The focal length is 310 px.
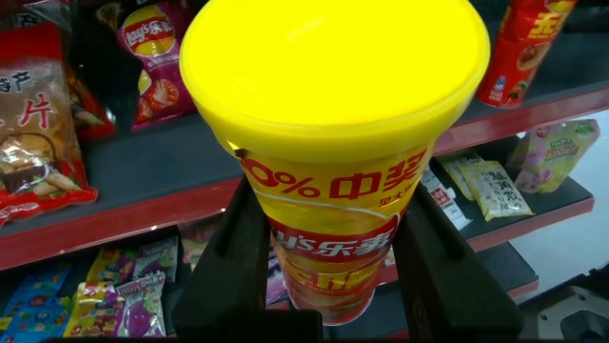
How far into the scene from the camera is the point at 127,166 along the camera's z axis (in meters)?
0.423

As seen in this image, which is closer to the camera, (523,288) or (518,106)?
(518,106)

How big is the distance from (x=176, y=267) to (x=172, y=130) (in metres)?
0.427

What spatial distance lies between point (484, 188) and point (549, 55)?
0.398 meters

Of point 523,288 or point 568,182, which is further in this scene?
point 523,288

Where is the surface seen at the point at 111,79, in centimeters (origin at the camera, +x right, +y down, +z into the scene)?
(-34.2, -17.3, 53.7)

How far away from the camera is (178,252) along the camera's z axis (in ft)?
2.611

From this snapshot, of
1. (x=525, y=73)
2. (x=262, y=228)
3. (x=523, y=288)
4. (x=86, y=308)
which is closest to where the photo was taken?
(x=262, y=228)

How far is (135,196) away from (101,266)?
530 mm

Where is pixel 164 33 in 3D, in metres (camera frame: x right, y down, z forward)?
(-0.208, -0.211, 0.447)

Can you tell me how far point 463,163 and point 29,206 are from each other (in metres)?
0.987

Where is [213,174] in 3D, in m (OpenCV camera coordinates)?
(-0.118, -0.003, 0.394)

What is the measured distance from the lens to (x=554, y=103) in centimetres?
46.1

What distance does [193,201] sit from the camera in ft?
1.255

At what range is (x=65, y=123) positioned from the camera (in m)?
0.403

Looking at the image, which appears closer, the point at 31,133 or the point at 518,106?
the point at 31,133

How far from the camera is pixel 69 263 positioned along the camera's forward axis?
30.45 inches

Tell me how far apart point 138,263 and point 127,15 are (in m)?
0.582

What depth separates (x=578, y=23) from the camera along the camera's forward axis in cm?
66.3

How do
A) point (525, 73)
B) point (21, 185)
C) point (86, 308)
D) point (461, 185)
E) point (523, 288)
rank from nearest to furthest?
point (21, 185)
point (525, 73)
point (86, 308)
point (461, 185)
point (523, 288)

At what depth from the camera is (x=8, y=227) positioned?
36.1 centimetres

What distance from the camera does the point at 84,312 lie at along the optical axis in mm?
688

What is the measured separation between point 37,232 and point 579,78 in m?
0.809
